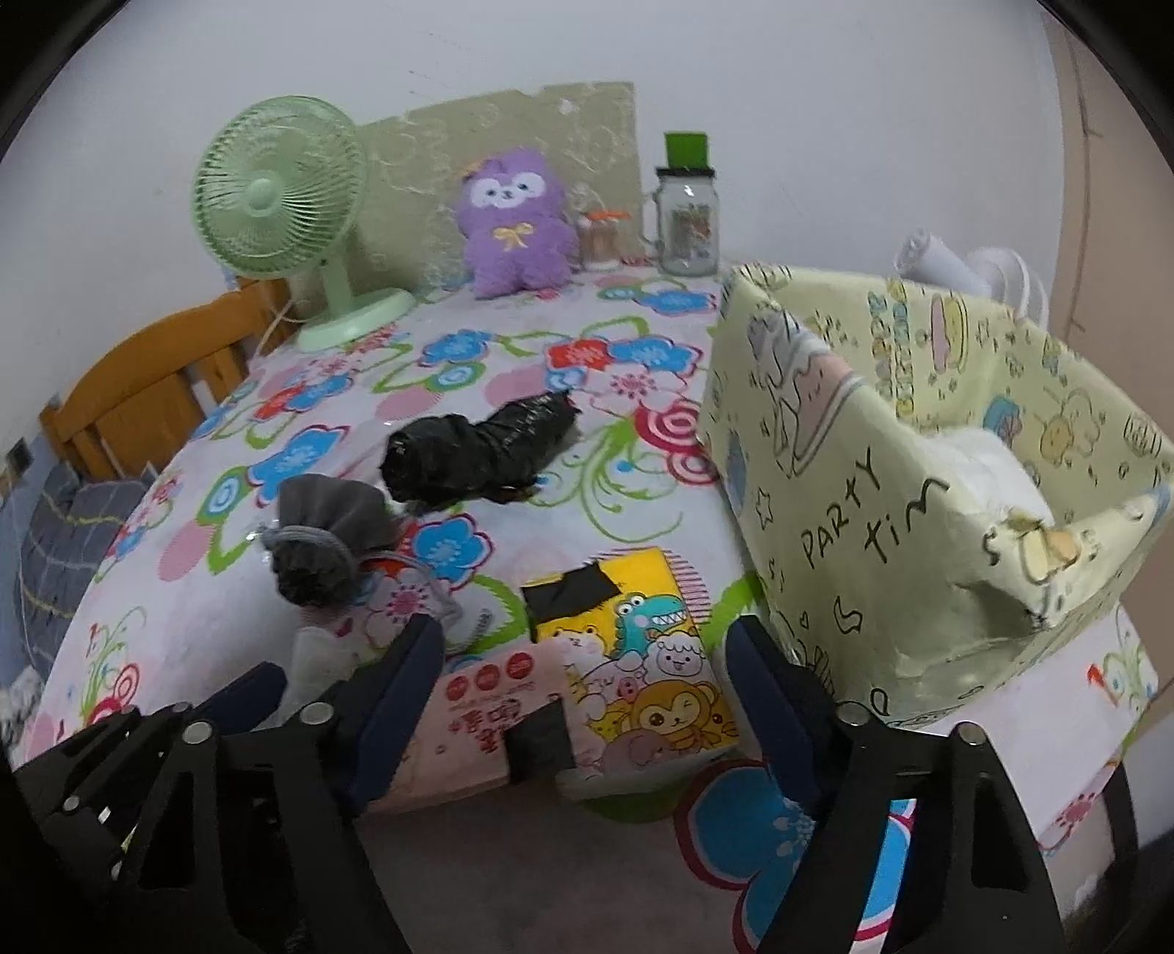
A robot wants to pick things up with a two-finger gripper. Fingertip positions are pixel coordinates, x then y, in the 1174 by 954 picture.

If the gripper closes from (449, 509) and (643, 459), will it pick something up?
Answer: No

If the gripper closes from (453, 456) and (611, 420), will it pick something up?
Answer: Yes

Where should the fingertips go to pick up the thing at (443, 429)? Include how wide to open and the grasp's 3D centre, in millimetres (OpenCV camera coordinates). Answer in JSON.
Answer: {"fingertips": [[466, 513], [473, 415]], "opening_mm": 81, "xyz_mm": [-55, -22, 214]}

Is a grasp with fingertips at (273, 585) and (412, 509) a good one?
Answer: No

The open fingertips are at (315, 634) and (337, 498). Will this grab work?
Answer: Yes

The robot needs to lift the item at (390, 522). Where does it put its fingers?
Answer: [[266, 569], [416, 546]]

